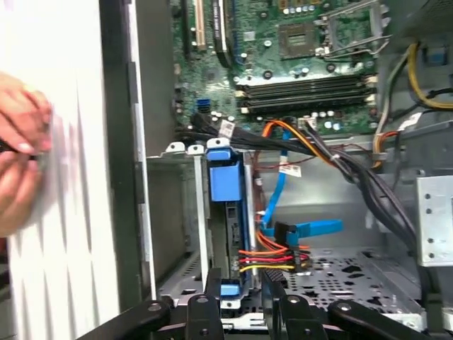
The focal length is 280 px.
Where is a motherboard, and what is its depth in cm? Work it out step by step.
Location: (257, 61)
Endpoints: (175, 68), (376, 68)
Size in the image = 376 - 175 = 201 px
Actual size ≈ 24.6 cm
Depth = focal length * actual size / size in the image = 280 * 24.6 / 201 = 34.3 cm
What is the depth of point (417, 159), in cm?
24.8
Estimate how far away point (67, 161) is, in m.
0.413
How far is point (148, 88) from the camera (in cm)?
25.7
